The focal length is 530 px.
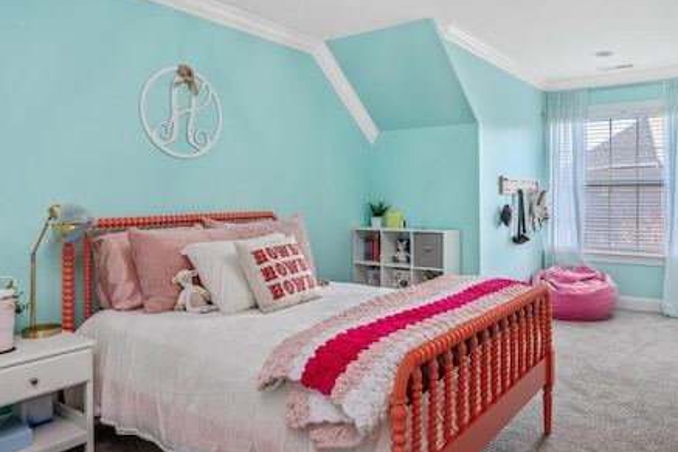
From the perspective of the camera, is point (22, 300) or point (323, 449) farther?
point (22, 300)

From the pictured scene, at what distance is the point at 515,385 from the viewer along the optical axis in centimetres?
232

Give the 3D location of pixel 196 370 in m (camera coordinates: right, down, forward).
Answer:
(-0.55, 0.57, 2.21)

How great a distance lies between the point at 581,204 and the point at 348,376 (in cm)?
466

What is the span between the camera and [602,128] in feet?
17.7

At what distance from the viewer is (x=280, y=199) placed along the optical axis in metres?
4.02

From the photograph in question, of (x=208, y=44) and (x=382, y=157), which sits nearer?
(x=208, y=44)

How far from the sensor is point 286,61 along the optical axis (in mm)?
4028

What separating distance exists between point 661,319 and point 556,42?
2832 millimetres

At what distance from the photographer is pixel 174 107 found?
131 inches

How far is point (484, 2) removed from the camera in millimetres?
3272

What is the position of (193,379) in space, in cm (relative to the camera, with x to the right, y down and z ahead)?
(-57, 60, 221)

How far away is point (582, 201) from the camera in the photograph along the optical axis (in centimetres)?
547

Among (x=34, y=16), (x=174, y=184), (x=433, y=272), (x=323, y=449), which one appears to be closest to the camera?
(x=323, y=449)

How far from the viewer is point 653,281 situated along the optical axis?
202 inches

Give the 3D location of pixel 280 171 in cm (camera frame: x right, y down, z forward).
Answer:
(-43, -41, 401)

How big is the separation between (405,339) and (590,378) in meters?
2.24

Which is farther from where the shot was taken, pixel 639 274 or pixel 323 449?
pixel 639 274

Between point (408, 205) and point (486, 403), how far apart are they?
2.82 meters

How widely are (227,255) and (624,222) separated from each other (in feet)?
14.3

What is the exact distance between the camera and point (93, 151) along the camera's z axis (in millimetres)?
2990

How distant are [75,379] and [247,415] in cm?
91

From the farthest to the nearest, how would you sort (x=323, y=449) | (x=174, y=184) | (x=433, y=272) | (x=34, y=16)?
1. (x=433, y=272)
2. (x=174, y=184)
3. (x=34, y=16)
4. (x=323, y=449)
